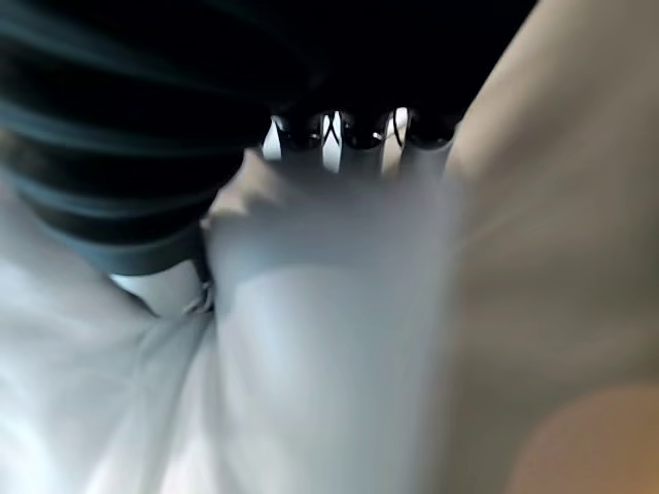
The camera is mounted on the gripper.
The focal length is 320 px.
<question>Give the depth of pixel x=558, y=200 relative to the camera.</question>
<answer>About 0.199 meters from the camera.</answer>
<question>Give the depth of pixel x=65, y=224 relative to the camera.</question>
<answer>About 0.075 meters from the camera.</answer>
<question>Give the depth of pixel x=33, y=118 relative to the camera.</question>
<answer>About 0.053 meters from the camera.</answer>
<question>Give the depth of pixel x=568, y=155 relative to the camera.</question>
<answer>About 0.204 meters from the camera.</answer>
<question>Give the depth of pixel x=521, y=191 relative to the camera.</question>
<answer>About 0.204 meters from the camera.</answer>
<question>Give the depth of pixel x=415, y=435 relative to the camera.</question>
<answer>About 0.125 meters from the camera.</answer>
